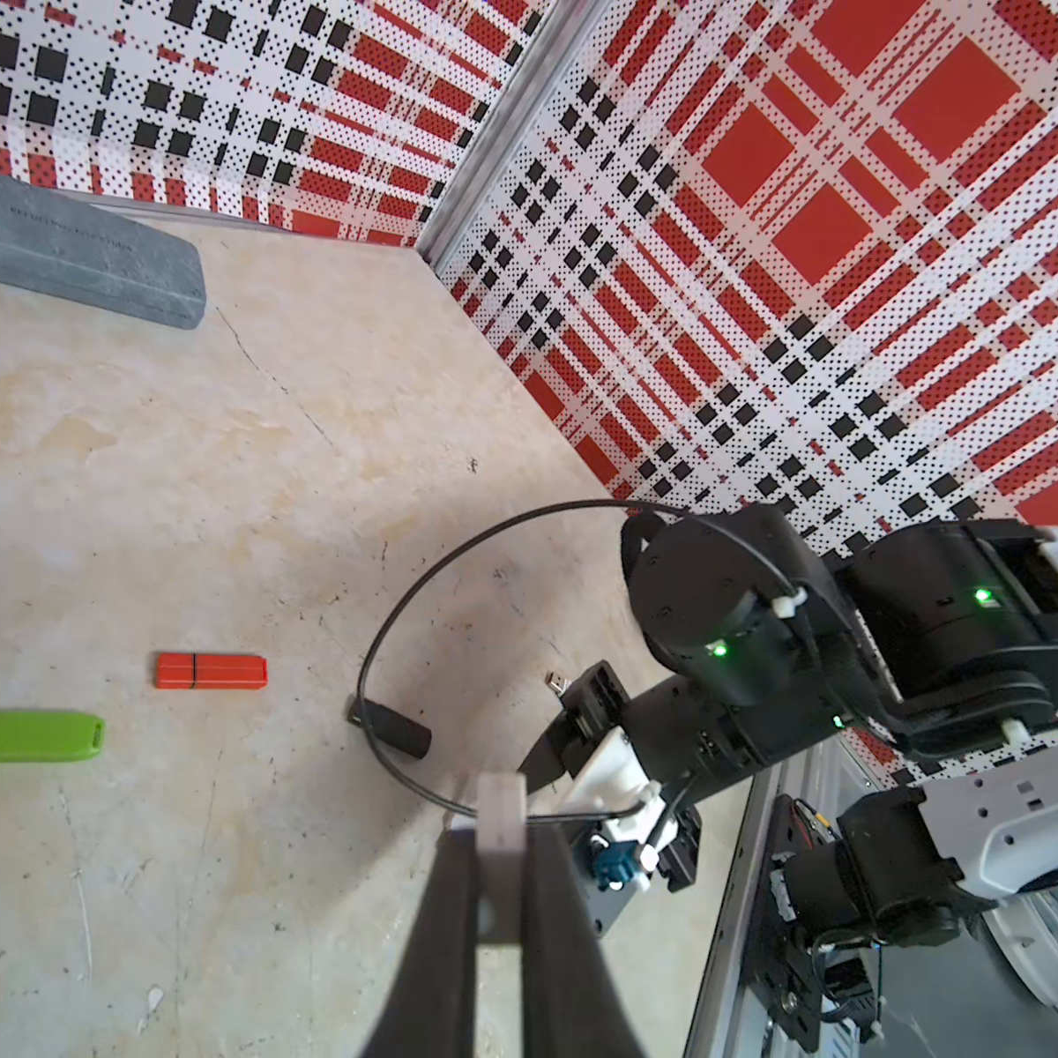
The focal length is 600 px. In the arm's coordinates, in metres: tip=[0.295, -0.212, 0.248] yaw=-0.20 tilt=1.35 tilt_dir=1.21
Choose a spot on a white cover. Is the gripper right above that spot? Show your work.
White cover: at (499, 803)
Going straight down, the gripper lands at: (497, 859)
Offset right in the image ~ -0.002 m
Offset up in the image ~ 0.007 m
Image right, in the arm's axes = (cos(yaw), sin(yaw)) = (cos(-0.20), sin(-0.20)) = (0.980, -0.199)
Image up, in the arm's axes = (-sin(yaw), cos(yaw)) = (0.199, 0.980)
Move = offset right * image right + offset up * image up = -0.002 * (0.980, -0.199) + 0.007 * (0.199, 0.980) = (-0.001, 0.007) m
New position = tip + move = (0.295, -0.212) + (-0.001, 0.007) = (0.294, -0.205) m
Distance to move = sqrt((-0.001)**2 + 0.007**2) = 0.007 m
Lined up (within 0.02 m)? 0.007 < 0.02, so yes
